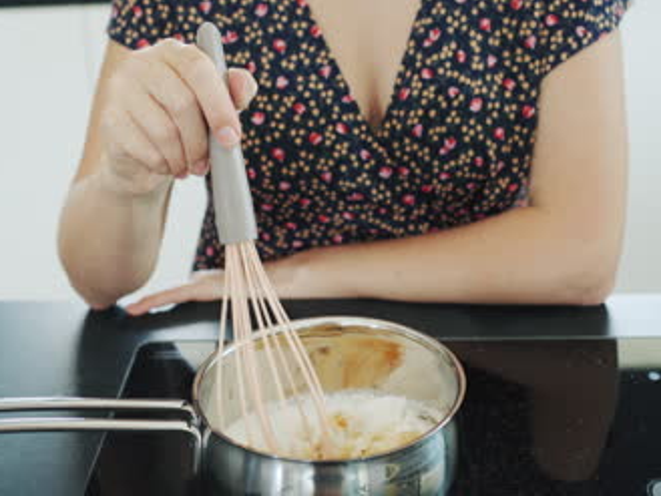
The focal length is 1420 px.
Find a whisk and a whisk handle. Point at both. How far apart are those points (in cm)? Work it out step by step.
Whisk: at (254, 300), depth ≈ 81.4 cm
Whisk handle: at (228, 163), depth ≈ 78.8 cm
Difference in the image plane ≈ 7.8 cm
Depth difference = 81.4 - 78.8 = 2.6 cm
Straight-line distance = √(difference in the image plane² + depth difference²) = √(7.8² + 2.6²) = 8.2 cm
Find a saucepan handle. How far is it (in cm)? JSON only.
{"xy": [31, 422], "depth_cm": 79.3}
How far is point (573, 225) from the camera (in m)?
1.082
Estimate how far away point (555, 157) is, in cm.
111.4
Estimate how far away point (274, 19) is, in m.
1.170
